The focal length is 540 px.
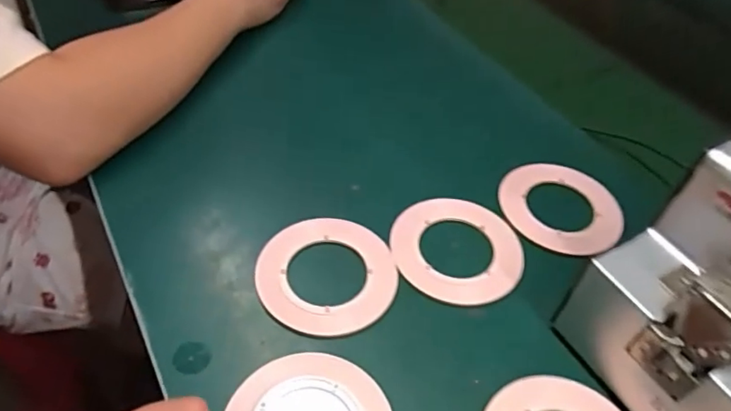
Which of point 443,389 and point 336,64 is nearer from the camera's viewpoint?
point 443,389

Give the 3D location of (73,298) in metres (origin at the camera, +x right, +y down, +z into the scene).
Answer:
(-0.336, 0.107, 0.625)

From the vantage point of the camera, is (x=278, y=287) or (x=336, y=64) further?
(x=336, y=64)

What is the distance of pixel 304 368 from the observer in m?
0.348

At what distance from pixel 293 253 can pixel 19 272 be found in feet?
1.265

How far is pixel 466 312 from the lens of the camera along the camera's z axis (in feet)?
1.281

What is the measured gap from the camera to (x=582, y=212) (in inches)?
18.29

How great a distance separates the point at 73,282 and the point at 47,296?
33 millimetres

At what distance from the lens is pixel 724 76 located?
35.36 inches

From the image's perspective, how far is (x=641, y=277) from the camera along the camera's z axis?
324mm

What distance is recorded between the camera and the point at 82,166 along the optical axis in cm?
44.6

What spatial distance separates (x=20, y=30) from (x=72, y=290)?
317 millimetres

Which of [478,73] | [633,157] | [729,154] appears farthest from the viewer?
[478,73]

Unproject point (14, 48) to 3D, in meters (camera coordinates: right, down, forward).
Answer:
(-0.256, -0.115, 0.396)

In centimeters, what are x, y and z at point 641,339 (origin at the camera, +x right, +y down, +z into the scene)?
(16.1, 7.8, 31.7)

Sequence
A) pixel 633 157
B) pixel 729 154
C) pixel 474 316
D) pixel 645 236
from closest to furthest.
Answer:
pixel 729 154 < pixel 645 236 < pixel 474 316 < pixel 633 157

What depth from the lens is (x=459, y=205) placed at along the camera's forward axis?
45.8 centimetres

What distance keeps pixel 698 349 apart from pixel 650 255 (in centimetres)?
6.3

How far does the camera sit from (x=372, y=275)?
402 millimetres

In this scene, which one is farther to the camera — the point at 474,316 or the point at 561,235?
the point at 561,235

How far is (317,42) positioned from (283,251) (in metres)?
0.331

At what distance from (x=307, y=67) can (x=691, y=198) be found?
43.8 cm

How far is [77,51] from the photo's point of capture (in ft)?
1.437
